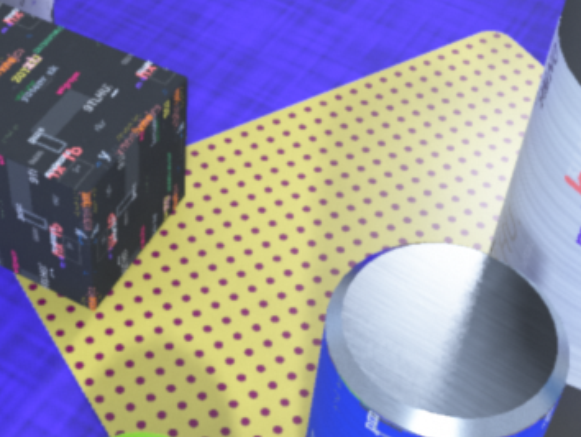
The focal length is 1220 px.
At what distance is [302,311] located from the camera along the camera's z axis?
1.605 ft

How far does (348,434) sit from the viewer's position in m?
0.339

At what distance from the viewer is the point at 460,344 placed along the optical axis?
0.333 m

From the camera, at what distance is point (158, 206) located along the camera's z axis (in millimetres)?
499

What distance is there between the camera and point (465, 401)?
1.055ft

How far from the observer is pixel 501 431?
0.320 metres
